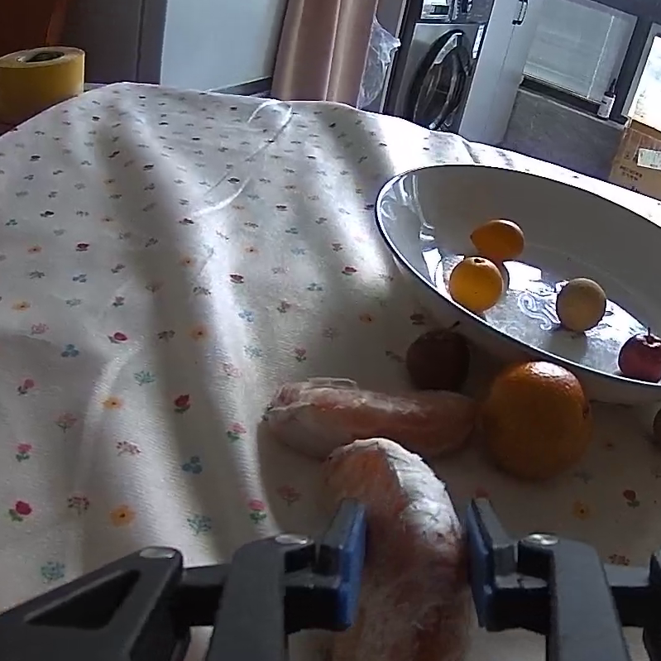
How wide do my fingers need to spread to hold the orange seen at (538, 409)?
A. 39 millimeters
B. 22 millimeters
A. 39 millimeters
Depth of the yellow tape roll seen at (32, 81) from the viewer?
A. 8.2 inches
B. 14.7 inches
B. 14.7 inches
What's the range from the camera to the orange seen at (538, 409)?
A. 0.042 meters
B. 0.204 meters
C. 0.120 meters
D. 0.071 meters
B. 0.204 meters
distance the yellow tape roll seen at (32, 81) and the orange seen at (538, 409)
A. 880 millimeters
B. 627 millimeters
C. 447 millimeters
C. 447 millimeters
